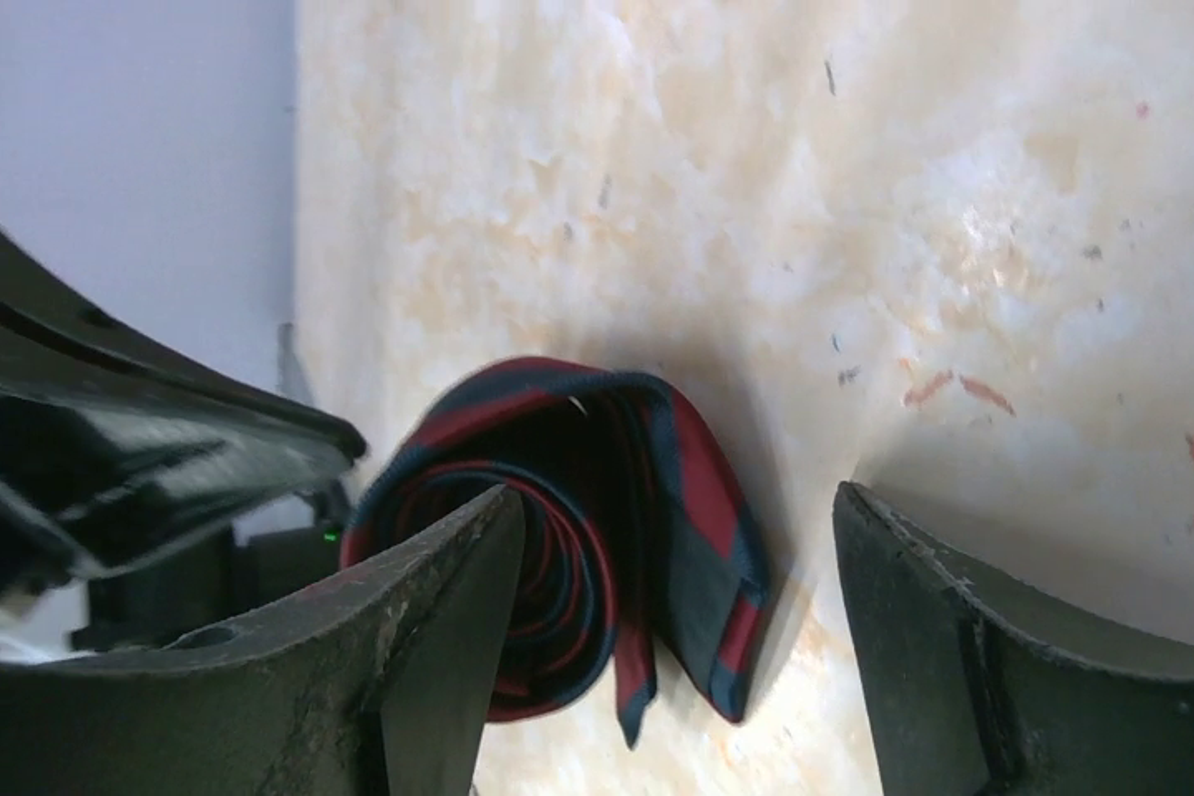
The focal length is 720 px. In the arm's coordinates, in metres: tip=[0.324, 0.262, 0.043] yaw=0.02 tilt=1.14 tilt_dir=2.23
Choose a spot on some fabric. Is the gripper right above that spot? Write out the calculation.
Fabric: pixel (572, 431)
Going straight down, the gripper lands at: (782, 486)
Offset right in the picture ≈ -0.062 m
Offset up in the picture ≈ 0.009 m
Picture right, in the arm's axes = (cos(yaw), sin(yaw)) = (cos(0.02), sin(0.02)) = (1.000, 0.020)
Picture up, in the arm's axes = (-sin(yaw), cos(yaw)) = (-0.020, 1.000)
Move = offset right · picture right + offset up · picture up = -0.062 · (1.000, 0.020) + 0.009 · (-0.020, 1.000) = (-0.062, 0.008) m
New position = tip + move = (0.324, 0.262) + (-0.062, 0.008) = (0.262, 0.270) m
Length of the move = √((-0.062)² + 0.008²) = 0.063 m
Lined up (within 0.02 m)? 0.063 ≥ 0.02, so no
